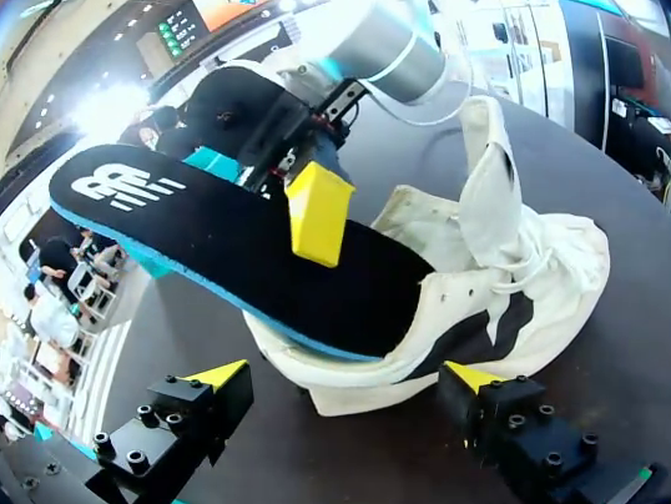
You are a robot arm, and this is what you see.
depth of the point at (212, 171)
14 in
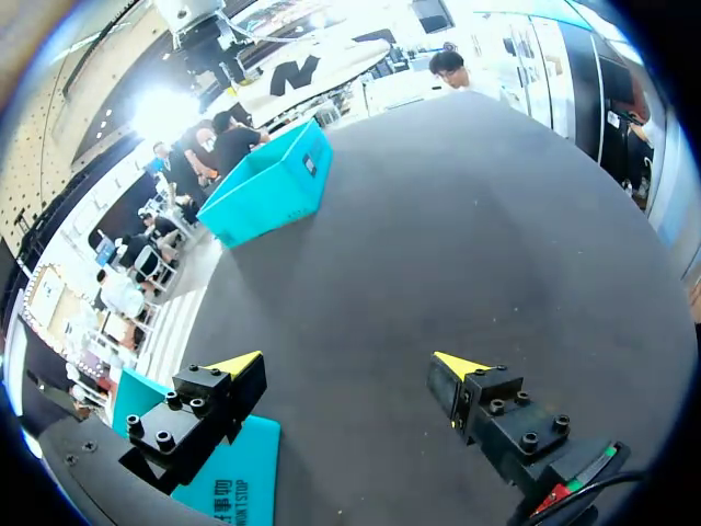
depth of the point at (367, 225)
15 in
